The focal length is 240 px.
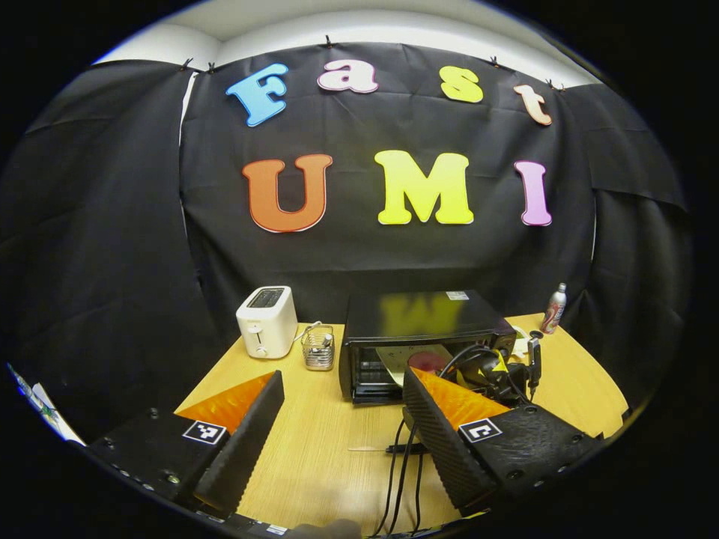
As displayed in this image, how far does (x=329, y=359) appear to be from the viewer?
0.568m

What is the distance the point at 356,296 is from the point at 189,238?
71.6cm

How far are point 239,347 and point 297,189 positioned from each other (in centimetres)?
63.4

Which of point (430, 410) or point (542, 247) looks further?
point (542, 247)

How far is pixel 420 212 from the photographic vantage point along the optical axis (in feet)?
2.646

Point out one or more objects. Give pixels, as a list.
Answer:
- tray (405, 356)

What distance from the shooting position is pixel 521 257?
32.23 inches

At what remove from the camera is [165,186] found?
600 mm

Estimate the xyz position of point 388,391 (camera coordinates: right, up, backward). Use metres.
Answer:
(0.064, -0.293, -0.442)

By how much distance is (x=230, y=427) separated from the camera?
0.221 feet

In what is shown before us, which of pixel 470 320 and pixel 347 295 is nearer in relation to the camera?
pixel 470 320

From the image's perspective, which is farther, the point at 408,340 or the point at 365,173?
the point at 365,173

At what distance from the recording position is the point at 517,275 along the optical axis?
839 mm

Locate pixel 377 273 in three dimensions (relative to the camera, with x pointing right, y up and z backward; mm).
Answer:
(65, -16, -843)

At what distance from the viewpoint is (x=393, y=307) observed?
51.7 cm

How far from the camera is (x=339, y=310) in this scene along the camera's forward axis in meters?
0.876

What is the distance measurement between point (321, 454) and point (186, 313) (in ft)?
2.443

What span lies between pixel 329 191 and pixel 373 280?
38.9 centimetres
